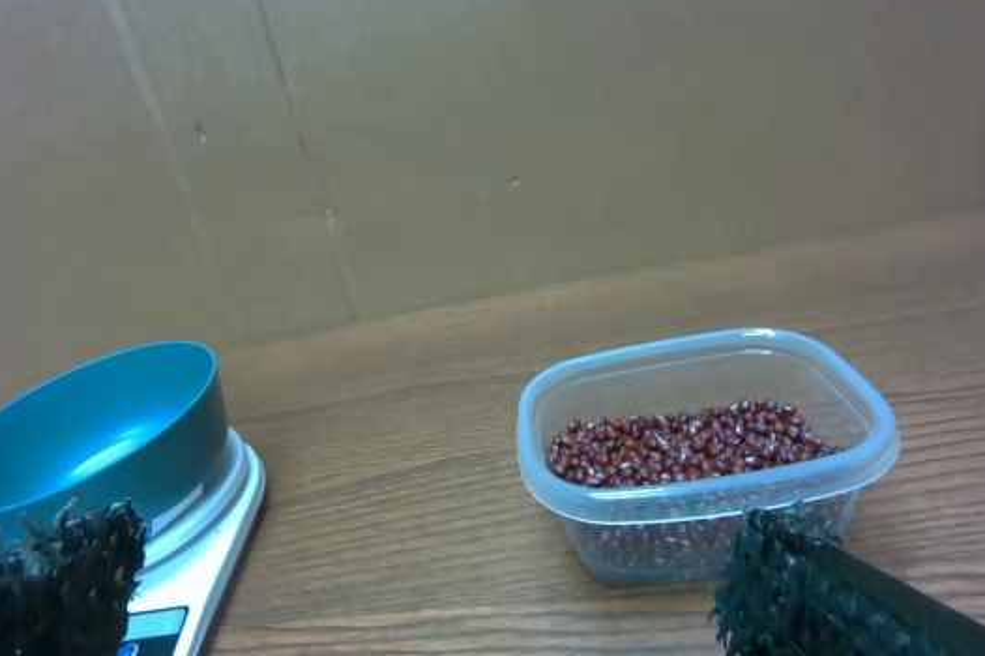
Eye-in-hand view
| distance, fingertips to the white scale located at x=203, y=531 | 12.3 in. |
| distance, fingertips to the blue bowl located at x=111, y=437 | 16.4 in. |
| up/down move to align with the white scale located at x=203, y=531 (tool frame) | Down 7.6 in. |
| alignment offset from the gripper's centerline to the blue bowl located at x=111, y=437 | Left 9.4 in, down 7.4 in. |
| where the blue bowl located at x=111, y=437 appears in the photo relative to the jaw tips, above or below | Above. |
